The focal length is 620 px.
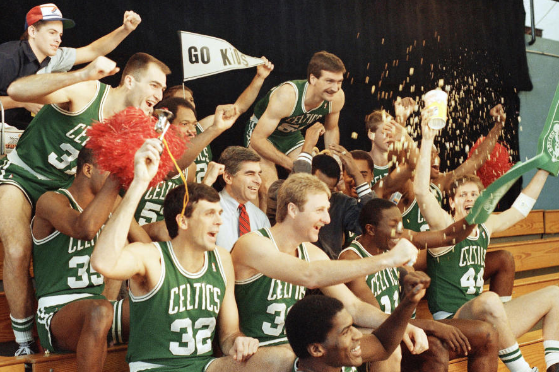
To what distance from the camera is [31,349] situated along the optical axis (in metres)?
2.60

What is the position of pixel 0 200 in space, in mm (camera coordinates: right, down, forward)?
(-1204, 61, 2661)

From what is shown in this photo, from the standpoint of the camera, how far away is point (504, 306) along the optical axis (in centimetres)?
343

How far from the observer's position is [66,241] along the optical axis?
2.56m

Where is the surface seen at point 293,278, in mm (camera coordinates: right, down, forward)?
(53, 360, 2413)

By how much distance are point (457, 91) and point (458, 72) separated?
0.21 metres

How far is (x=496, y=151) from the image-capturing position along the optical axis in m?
5.00

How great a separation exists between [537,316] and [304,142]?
66.0 inches

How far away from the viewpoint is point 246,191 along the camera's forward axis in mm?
3372

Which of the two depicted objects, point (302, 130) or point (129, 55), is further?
point (302, 130)

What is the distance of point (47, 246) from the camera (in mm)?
2556

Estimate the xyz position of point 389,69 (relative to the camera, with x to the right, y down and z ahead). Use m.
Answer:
(1.02, -1.09, 5.75)

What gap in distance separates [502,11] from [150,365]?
5725 mm

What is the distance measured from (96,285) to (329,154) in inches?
71.4

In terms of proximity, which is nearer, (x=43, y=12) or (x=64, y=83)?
(x=64, y=83)

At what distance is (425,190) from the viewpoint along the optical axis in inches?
128

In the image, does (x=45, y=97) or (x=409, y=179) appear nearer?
(x=45, y=97)

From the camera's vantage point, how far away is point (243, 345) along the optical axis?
7.04 feet

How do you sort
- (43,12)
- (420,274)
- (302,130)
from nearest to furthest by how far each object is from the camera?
1. (420,274)
2. (43,12)
3. (302,130)

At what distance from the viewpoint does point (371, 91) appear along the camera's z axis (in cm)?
559

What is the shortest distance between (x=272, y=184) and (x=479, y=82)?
3.70 meters

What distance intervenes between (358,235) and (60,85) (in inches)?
77.4

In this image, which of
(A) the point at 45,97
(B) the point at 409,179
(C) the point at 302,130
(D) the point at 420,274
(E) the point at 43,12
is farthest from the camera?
(C) the point at 302,130
